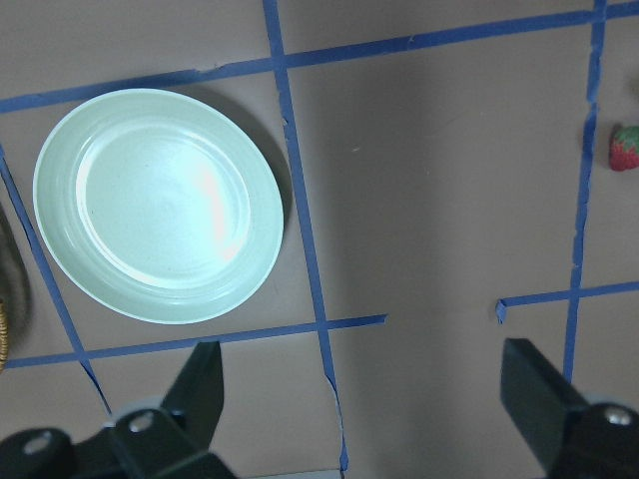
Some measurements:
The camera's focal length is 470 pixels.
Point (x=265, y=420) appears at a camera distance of 0.491 m.
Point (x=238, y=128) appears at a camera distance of 0.345 m.
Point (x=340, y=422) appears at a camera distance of 0.493 m.
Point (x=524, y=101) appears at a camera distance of 0.363 m.
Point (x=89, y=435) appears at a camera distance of 0.497 m.
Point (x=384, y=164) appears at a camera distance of 0.382 m.
